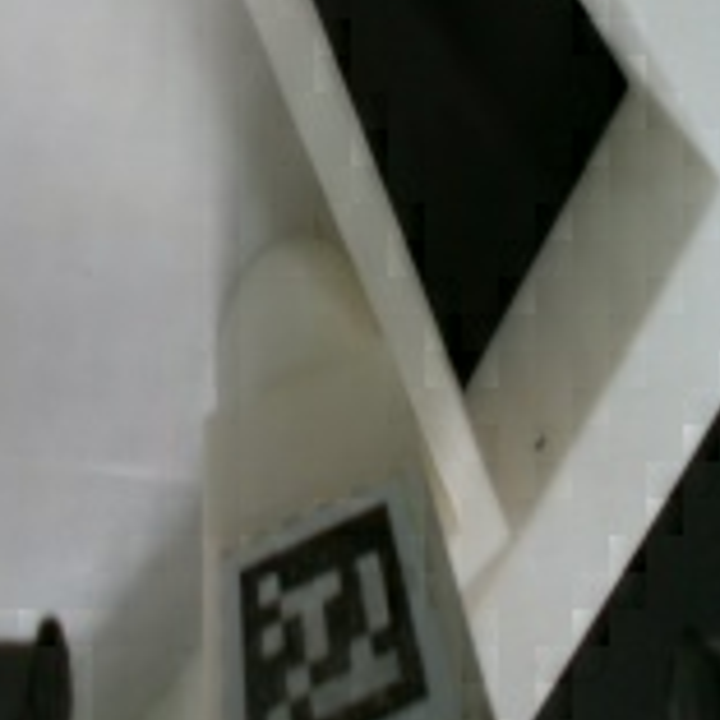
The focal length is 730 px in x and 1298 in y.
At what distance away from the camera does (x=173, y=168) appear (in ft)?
0.413

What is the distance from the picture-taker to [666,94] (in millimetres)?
118

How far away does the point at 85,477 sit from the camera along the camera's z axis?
139mm

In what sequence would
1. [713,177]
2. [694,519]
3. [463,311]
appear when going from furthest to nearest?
[694,519] → [463,311] → [713,177]

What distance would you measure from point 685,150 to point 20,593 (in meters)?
0.132

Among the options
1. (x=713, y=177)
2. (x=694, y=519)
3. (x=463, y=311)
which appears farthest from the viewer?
(x=694, y=519)

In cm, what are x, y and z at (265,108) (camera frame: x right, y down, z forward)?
(-1.7, -2.5, 12.6)

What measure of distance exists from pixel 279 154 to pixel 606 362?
6.0cm

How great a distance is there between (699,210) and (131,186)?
9.4 centimetres

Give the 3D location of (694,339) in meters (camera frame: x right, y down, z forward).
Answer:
(0.055, -0.002, 0.124)

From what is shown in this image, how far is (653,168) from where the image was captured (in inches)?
5.05

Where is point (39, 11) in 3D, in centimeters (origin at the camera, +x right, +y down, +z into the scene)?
(-5.2, -3.2, 11.6)

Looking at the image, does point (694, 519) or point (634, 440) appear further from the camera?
point (694, 519)

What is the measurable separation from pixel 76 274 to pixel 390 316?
5.7cm

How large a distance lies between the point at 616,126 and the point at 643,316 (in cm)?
2.6

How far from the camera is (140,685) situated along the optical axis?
0.156 meters

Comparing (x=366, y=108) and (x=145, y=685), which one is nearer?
(x=366, y=108)

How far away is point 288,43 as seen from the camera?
12.0cm

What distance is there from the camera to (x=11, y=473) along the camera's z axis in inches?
5.39

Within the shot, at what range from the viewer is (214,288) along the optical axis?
0.133 metres

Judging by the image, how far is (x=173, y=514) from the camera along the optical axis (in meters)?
0.145

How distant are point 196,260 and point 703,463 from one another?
0.386ft

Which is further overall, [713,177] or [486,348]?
[486,348]
